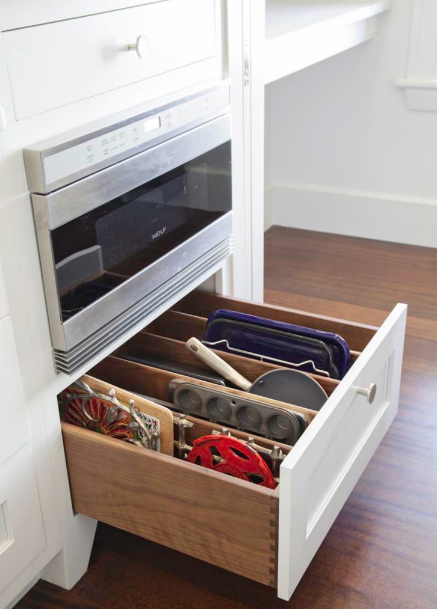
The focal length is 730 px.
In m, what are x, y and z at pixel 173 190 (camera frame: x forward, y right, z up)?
(1.34, -0.08, 0.21)

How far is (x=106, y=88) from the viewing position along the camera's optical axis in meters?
1.11

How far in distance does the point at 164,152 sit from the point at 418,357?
108 cm

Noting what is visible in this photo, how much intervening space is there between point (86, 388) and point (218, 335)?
345mm

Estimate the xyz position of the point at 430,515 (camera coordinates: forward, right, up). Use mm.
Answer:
(1469, 425, -425)

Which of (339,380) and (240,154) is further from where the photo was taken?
(240,154)

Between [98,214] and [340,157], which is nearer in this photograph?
[98,214]

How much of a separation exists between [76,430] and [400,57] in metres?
1.89

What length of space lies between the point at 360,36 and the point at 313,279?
0.80 meters

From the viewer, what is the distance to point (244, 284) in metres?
1.75

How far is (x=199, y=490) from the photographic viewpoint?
1089 millimetres

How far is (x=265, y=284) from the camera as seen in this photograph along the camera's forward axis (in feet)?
8.00

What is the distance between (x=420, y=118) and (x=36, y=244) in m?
1.88

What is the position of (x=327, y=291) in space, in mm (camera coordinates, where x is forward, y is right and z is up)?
(2383, 356, 41)

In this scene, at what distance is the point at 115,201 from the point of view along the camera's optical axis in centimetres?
117

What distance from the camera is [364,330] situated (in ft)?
4.75

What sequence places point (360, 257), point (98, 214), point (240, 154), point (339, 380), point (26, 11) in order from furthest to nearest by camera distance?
point (360, 257) → point (240, 154) → point (339, 380) → point (98, 214) → point (26, 11)

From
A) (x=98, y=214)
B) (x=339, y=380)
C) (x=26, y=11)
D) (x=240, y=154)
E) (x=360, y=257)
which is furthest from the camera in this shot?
(x=360, y=257)

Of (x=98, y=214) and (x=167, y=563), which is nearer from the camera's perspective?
(x=98, y=214)

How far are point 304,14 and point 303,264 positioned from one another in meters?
0.85

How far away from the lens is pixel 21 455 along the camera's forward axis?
1104 millimetres

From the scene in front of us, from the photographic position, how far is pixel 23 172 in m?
0.98

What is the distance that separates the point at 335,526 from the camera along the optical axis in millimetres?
1455
